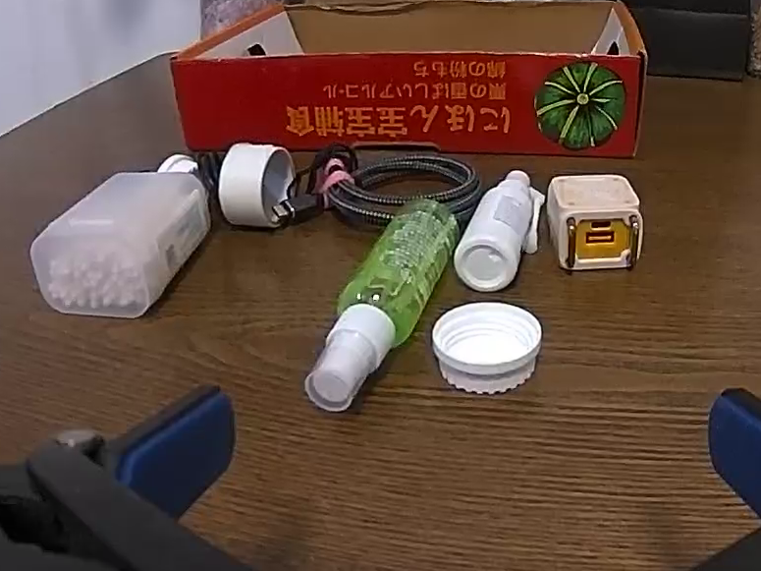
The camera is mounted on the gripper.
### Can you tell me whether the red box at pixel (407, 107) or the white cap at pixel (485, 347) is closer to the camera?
The white cap is closest.

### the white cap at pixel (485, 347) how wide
41 mm or so.

